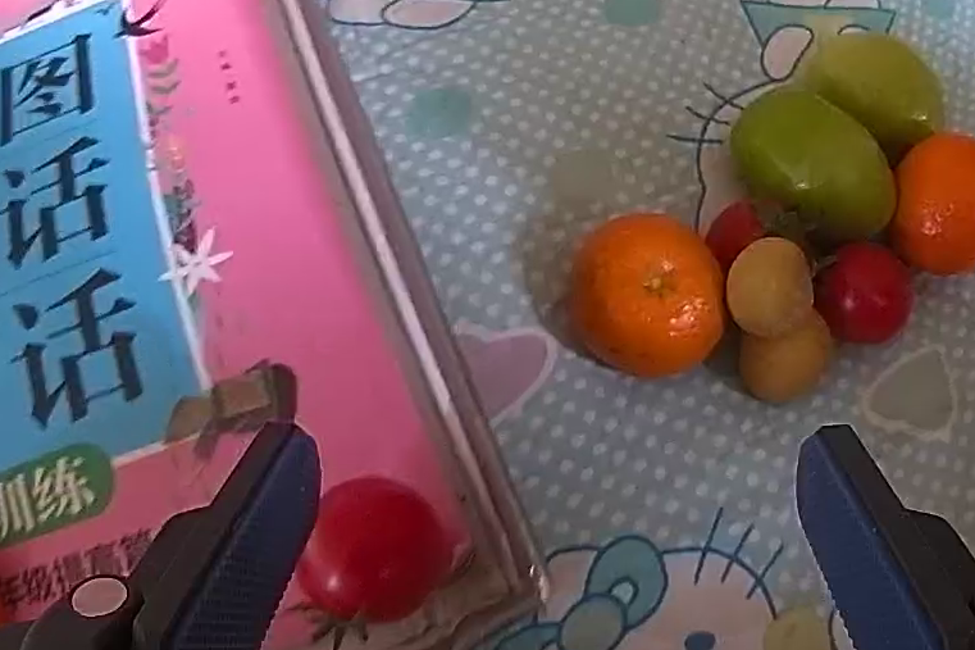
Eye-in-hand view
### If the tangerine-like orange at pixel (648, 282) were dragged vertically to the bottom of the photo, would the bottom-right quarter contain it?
yes

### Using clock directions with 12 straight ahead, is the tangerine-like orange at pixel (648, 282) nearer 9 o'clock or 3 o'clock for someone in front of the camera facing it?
9 o'clock

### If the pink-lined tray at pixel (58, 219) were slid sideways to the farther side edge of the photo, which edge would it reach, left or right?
right

